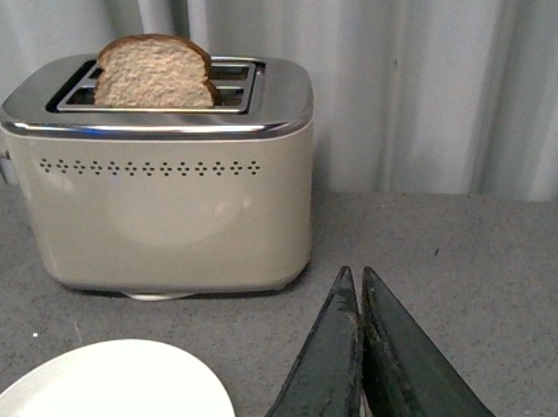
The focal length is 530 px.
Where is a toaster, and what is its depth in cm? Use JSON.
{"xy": [153, 203], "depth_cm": 42.2}
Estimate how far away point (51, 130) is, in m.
0.390
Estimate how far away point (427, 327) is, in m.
0.463
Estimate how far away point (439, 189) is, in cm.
66.6
